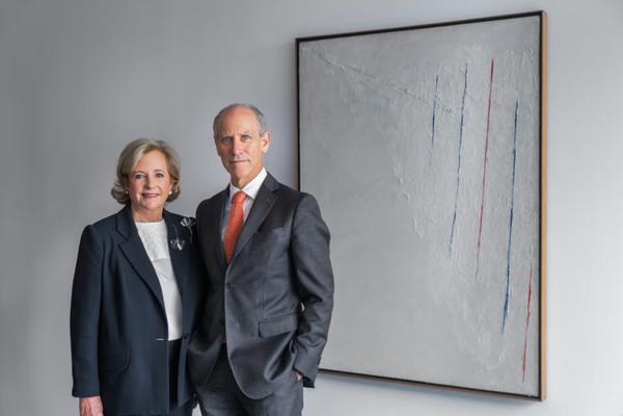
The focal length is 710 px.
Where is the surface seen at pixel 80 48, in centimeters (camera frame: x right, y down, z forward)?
(-107, -74, 329)

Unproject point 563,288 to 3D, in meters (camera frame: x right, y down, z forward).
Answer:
(0.80, 0.25, 2.26)

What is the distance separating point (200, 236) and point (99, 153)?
4.05 feet

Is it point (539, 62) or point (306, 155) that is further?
point (306, 155)

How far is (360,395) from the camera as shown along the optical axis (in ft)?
8.72

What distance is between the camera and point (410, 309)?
248 cm

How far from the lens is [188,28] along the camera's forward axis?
9.77 ft

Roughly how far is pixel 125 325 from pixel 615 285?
150cm

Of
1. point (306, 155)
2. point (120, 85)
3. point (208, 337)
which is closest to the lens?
point (208, 337)

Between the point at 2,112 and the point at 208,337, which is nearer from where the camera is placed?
the point at 208,337

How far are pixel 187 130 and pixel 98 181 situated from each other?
0.57 m

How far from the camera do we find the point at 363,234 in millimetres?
2566

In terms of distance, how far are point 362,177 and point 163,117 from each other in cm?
99

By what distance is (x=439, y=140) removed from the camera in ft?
7.94

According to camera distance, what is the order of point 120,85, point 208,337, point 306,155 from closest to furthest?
point 208,337 < point 306,155 < point 120,85

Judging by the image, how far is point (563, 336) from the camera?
2.26 m

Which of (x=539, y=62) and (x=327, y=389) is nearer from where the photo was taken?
(x=539, y=62)

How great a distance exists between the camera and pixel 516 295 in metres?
2.29

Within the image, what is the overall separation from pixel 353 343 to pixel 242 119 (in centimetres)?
99

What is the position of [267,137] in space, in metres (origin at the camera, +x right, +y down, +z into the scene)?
(-0.13, -0.21, 2.16)

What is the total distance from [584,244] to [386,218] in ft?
2.17

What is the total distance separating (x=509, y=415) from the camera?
2379 mm

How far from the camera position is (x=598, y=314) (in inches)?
86.9
